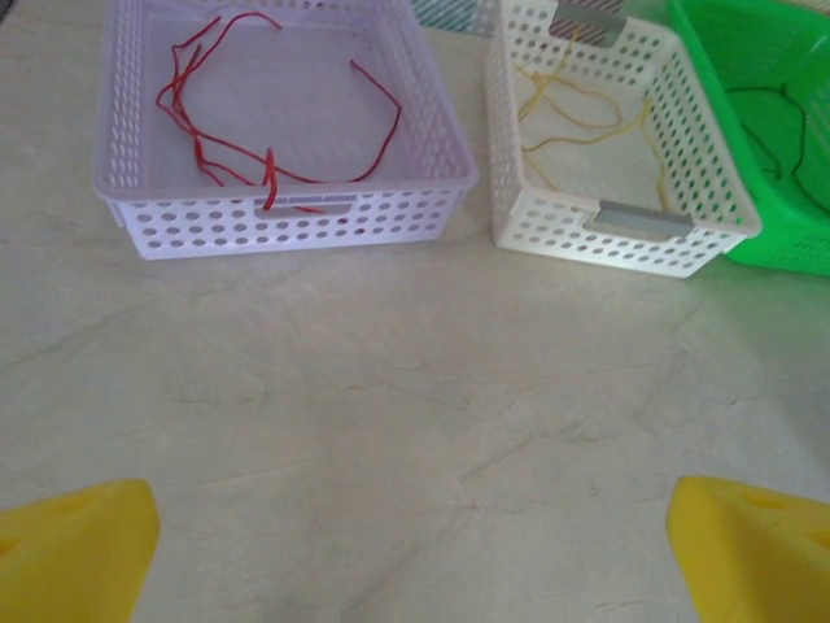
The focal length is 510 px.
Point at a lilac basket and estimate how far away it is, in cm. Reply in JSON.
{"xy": [283, 91], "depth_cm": 49.7}
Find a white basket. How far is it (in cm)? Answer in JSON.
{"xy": [606, 219], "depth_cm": 38.7}
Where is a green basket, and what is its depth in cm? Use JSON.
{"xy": [759, 52], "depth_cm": 63.7}
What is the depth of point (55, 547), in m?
0.069
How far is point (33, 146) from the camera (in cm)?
40.9
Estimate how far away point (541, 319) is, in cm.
42.0
